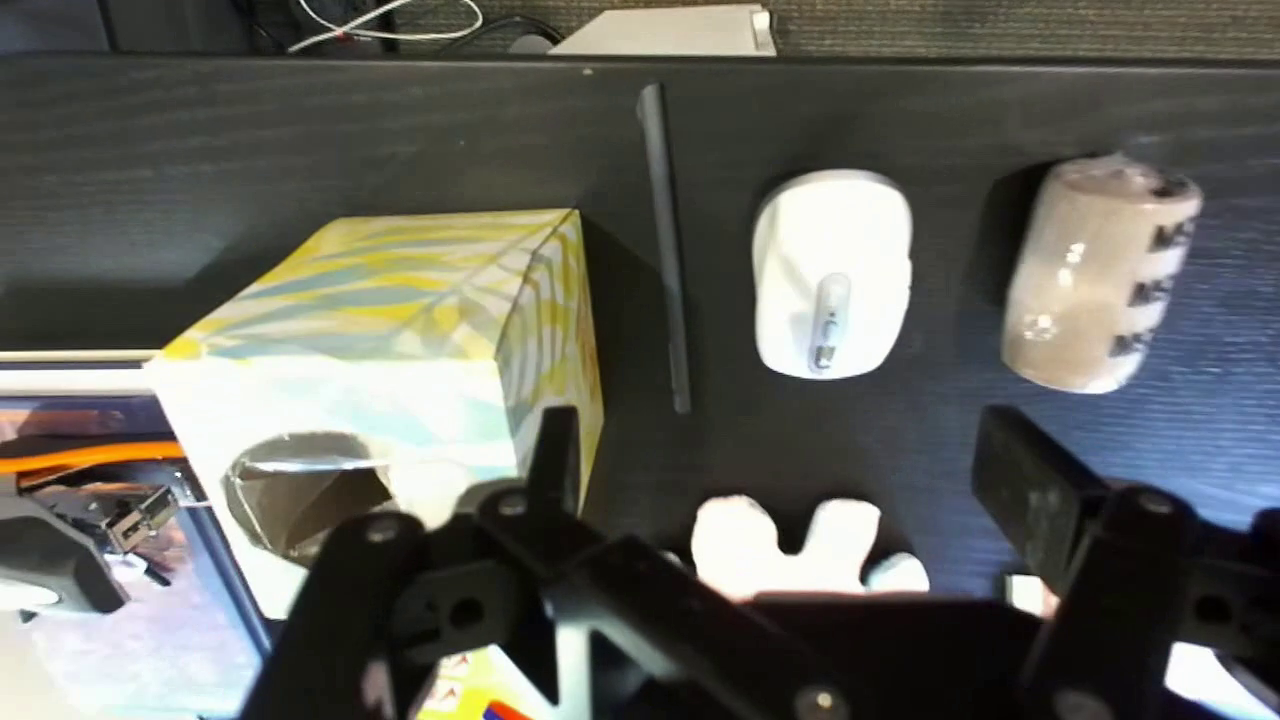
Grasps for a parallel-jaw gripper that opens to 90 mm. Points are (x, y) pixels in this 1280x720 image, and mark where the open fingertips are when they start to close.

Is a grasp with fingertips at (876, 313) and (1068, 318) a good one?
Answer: No

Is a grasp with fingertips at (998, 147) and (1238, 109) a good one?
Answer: No

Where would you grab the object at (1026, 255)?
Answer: [[980, 262], [1184, 272]]

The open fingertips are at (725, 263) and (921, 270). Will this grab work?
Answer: Yes

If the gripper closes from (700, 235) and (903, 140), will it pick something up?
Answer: No

